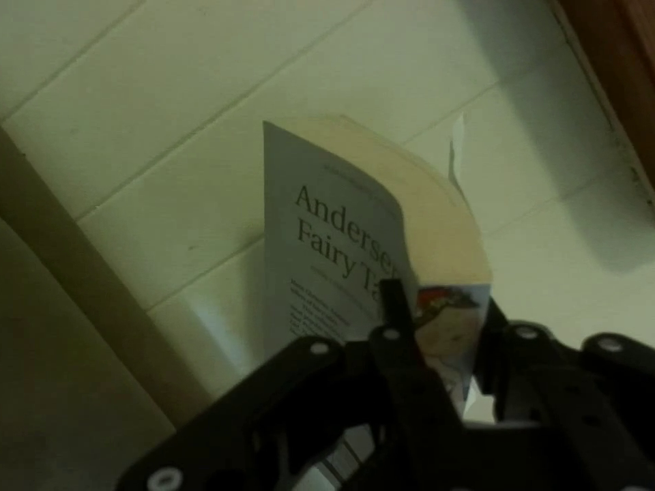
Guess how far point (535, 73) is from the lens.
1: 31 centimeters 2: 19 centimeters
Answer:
1: 31 centimeters
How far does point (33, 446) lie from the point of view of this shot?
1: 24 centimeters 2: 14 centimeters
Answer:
1: 24 centimeters
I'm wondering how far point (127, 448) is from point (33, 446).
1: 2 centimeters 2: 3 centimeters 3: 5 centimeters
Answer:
3: 5 centimeters
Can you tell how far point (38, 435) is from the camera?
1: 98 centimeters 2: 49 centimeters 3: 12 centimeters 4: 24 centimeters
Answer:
4: 24 centimeters
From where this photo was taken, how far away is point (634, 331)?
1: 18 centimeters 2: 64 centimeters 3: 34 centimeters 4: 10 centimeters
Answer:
3: 34 centimeters
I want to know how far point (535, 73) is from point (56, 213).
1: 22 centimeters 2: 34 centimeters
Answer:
2: 34 centimeters
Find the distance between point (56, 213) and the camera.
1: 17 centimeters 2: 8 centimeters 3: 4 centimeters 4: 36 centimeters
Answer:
4: 36 centimeters
